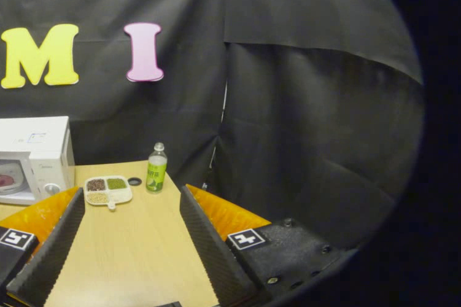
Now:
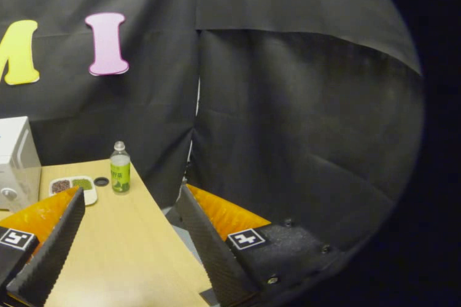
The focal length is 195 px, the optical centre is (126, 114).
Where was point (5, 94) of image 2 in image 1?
[43, 93]
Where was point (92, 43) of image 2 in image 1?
[130, 51]
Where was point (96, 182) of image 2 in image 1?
[129, 181]
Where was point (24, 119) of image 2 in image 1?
[66, 118]
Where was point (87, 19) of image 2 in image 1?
[126, 28]
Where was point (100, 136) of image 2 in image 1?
[131, 138]
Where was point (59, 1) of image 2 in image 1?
[99, 8]
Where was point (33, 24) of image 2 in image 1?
[74, 29]
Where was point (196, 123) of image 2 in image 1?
[220, 131]
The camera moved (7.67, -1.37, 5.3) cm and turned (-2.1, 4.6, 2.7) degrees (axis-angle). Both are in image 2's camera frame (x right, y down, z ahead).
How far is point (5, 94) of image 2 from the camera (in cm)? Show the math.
In image 1: (43, 93)
Lens distortion: too large to triangulate
Estimated depth ~ 70.7 cm
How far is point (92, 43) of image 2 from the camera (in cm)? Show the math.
In image 1: (130, 51)
Lens distortion: too large to triangulate
Estimated depth ~ 73.2 cm
